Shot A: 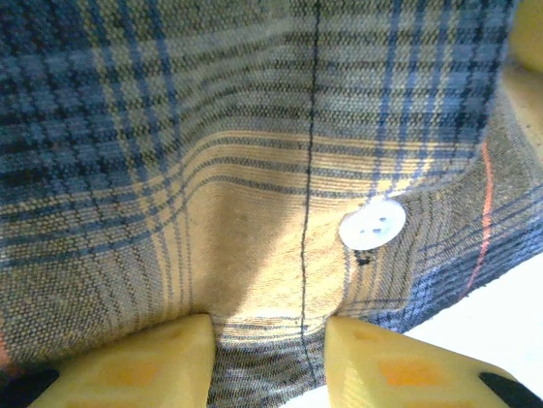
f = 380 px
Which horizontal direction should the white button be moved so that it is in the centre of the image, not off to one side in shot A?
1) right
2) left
2
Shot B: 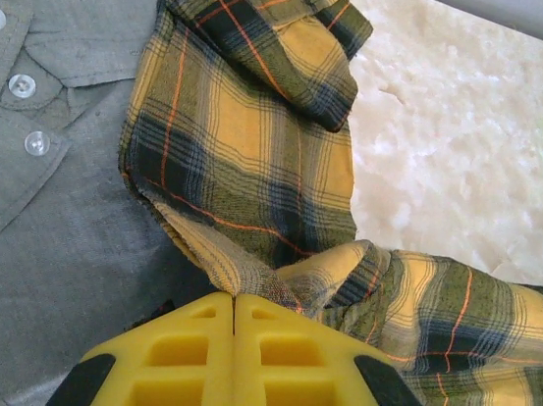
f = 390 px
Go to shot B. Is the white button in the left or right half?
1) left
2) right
1
